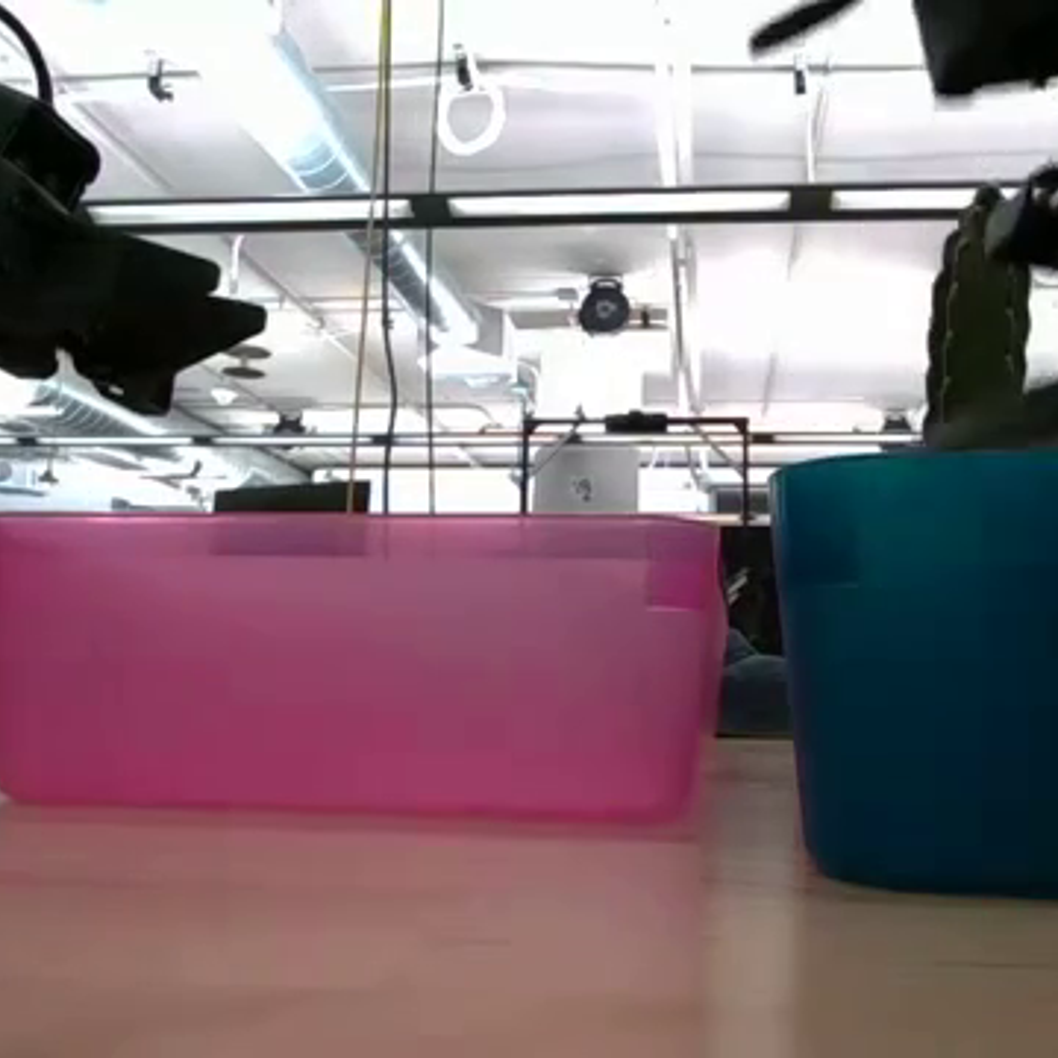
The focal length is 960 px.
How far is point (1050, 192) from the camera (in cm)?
31.2
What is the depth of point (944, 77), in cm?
25.1
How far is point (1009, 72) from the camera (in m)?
0.260
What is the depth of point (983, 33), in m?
0.237
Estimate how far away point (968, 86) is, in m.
0.264
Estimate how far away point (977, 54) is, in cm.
24.7
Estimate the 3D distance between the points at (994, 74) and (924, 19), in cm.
2.5
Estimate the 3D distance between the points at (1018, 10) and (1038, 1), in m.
0.005
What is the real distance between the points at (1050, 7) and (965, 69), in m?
0.026
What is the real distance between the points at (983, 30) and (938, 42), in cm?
1.4
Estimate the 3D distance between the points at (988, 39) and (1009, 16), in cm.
0.9
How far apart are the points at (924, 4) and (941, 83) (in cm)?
2.1
